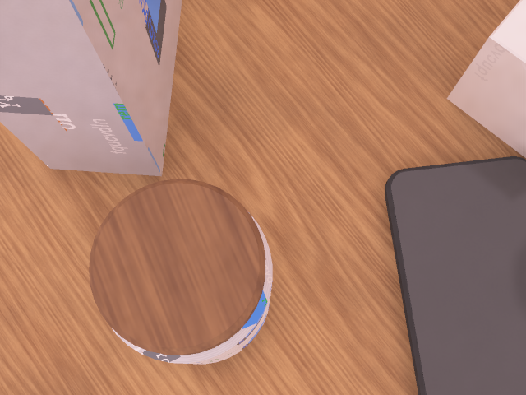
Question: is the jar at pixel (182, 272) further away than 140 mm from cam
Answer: Yes.

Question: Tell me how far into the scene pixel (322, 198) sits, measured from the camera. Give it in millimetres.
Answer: 313 mm.

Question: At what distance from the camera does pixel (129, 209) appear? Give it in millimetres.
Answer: 214 mm.

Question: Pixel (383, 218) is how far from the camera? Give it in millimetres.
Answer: 310 mm.

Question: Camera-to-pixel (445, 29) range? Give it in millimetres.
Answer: 335 mm.

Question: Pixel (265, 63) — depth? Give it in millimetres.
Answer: 330 mm.

